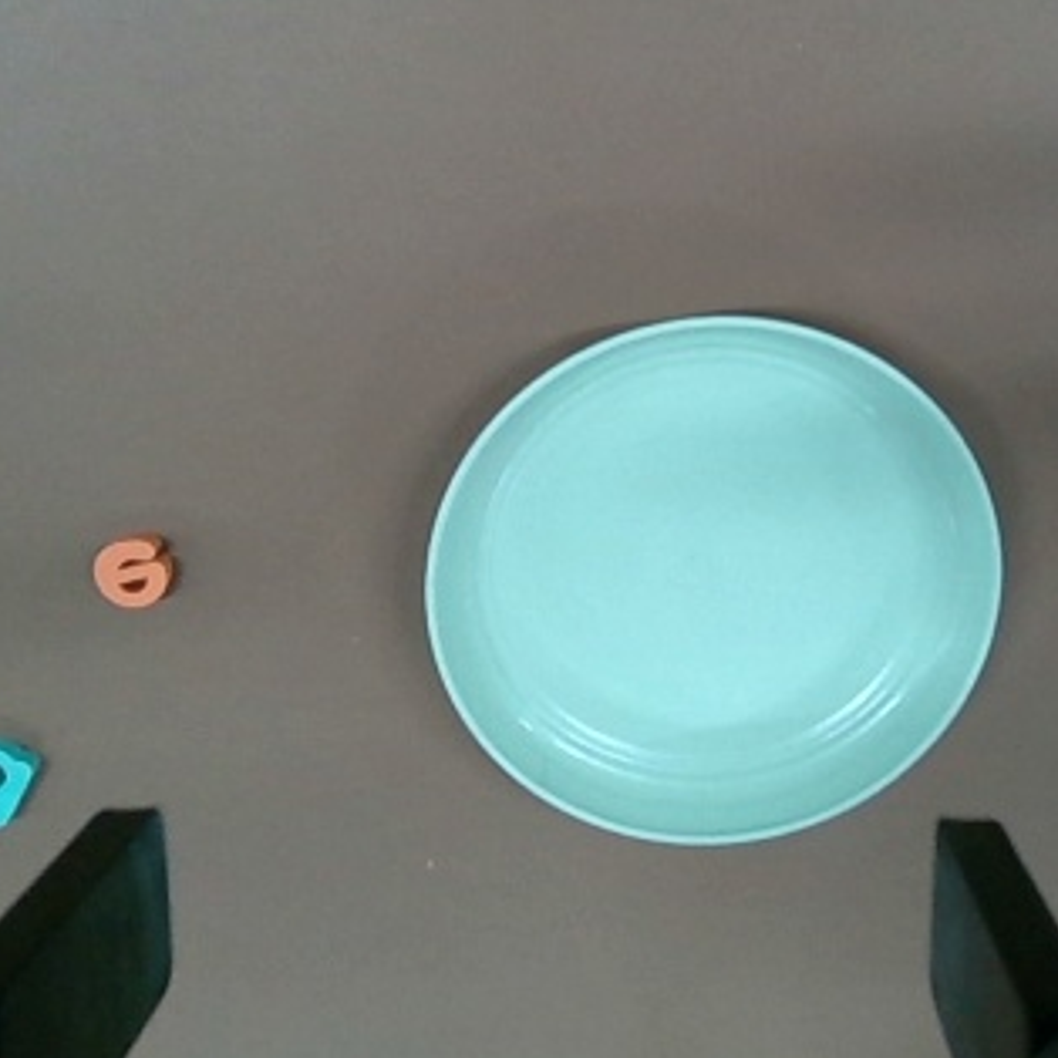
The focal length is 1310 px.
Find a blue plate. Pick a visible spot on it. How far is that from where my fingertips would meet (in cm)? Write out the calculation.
Where the fingertips would meet: at (562, 847), depth ~ 16.4 cm
Blue plate: at (712, 587), depth ~ 47.0 cm
Ahead = object depth - fingertip depth = 47.0 - 16.4 = 30.6 cm
Right of the fingertips ~ 3.4 cm
Down from the fingertips ~ 1.8 cm
Straight-line distance = sqrt(ahead**2 + right**2 + down**2) = sqrt(30.6**2 + 3.4**2 + 1.8**2) = 30.8 cm
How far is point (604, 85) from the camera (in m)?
0.42
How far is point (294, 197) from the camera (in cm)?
42.9
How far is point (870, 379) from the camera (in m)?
0.44
